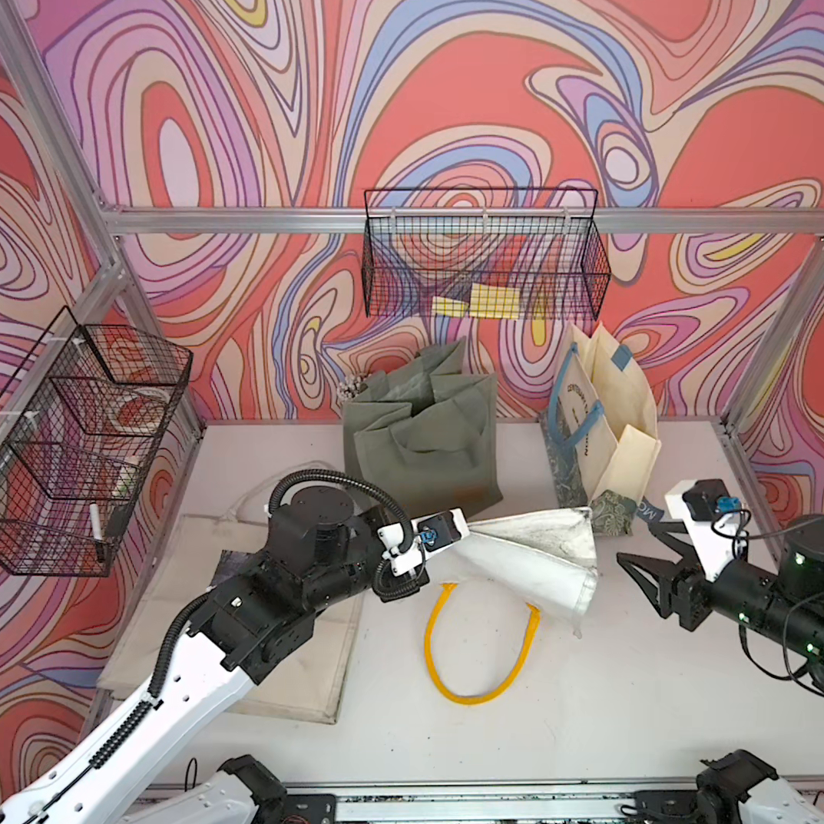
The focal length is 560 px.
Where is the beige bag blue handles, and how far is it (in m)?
(601, 438), 0.921 m
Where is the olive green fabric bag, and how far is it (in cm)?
(420, 428), 84.3 cm
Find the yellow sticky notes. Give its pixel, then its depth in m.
(494, 300), 0.936 m
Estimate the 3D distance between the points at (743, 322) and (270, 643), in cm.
105.2
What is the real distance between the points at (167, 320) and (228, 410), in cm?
23.8
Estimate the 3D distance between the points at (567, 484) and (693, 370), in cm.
37.5
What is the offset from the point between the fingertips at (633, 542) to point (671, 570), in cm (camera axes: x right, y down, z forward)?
0.7, 1.7, -8.7
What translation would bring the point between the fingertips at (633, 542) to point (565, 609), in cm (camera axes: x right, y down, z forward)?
-6.6, 8.5, 4.4
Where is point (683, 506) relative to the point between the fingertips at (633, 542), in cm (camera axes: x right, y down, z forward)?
0.9, -4.6, -10.8
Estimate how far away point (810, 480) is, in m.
1.019
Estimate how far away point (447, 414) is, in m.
0.856
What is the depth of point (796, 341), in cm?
106.6
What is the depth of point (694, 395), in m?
1.238
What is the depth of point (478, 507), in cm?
107.5
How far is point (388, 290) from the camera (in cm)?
104.3
